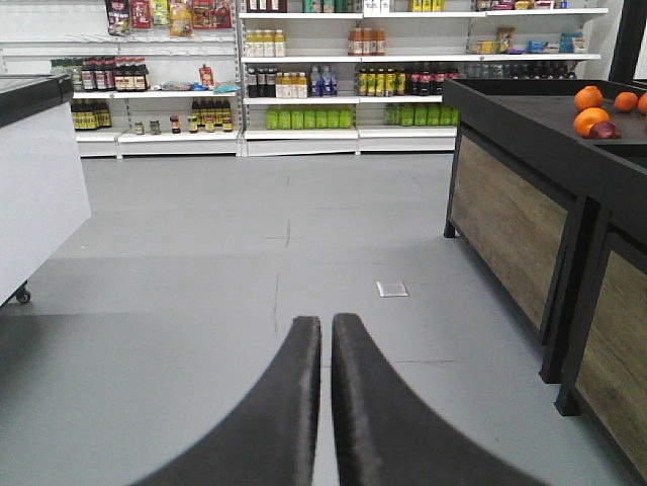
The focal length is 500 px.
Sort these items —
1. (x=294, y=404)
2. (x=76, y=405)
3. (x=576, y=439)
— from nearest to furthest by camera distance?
(x=294, y=404)
(x=576, y=439)
(x=76, y=405)

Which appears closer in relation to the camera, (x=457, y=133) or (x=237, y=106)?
(x=457, y=133)

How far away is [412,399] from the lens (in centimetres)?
8.2

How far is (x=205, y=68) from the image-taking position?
13.081 feet

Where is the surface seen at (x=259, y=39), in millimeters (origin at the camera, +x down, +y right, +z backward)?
(-1373, -455, -3688)

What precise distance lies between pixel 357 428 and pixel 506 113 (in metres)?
1.625

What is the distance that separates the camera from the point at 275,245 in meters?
2.418

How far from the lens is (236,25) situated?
3.888 meters

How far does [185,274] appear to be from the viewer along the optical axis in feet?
7.058

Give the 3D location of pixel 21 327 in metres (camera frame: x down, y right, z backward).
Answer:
(0.356, -1.063, -1.797)

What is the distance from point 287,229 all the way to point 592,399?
5.473ft

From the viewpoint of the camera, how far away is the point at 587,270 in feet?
4.012

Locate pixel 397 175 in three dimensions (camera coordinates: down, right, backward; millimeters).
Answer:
(-355, 525, -3442)

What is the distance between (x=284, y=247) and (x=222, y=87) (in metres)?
1.993

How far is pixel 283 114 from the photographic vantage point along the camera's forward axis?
3982 millimetres

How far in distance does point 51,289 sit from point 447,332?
1563 mm

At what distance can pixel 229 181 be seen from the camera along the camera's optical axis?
10.963 feet

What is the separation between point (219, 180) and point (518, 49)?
254.4 cm

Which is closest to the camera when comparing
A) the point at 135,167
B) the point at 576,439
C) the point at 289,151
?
the point at 576,439

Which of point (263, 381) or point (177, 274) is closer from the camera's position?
point (263, 381)

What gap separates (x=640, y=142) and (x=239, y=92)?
3.282 m

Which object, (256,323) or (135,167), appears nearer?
(256,323)

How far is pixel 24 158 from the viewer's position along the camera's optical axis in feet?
4.730
